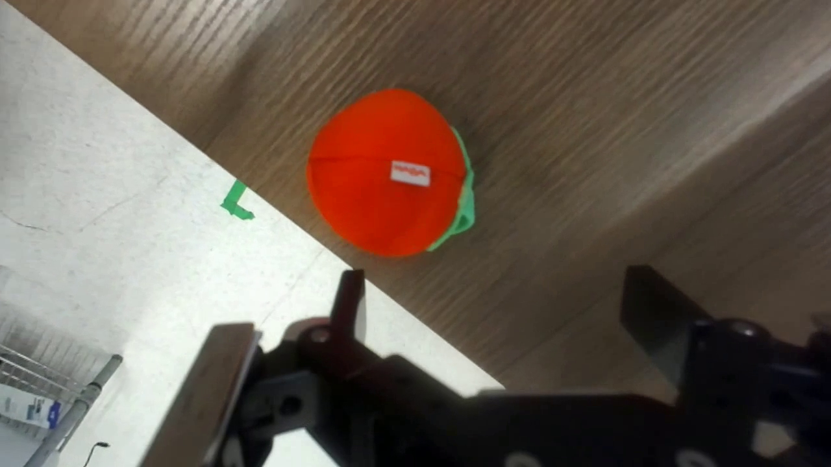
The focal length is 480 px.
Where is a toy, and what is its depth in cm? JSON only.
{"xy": [387, 176], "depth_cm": 13.5}
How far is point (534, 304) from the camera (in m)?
0.210
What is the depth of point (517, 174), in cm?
18.5
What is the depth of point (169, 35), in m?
0.163
